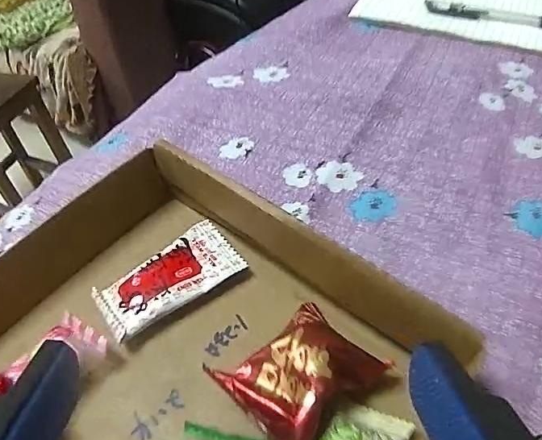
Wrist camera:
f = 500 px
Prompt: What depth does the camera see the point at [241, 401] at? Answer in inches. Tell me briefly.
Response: Along the camera's viewing axis, the point at [241, 401] is 6.9 inches out.

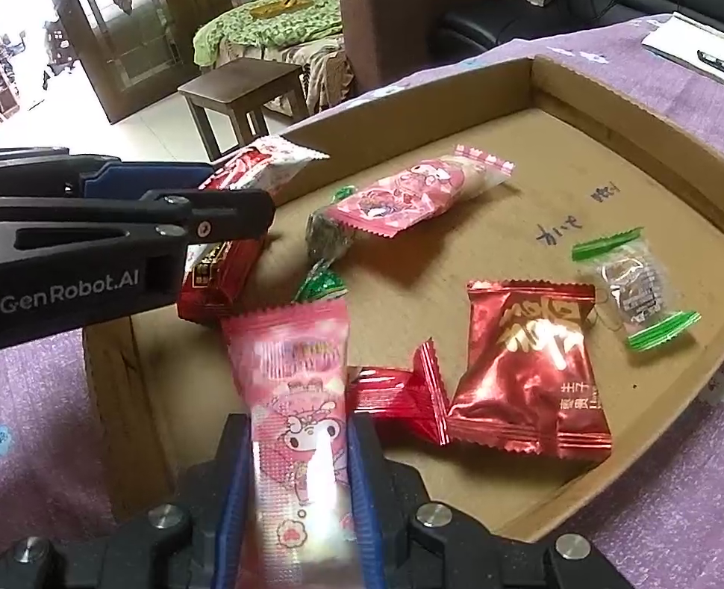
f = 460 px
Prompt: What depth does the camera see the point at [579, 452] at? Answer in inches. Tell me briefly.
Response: Along the camera's viewing axis, the point at [579, 452] is 4.8 inches out.

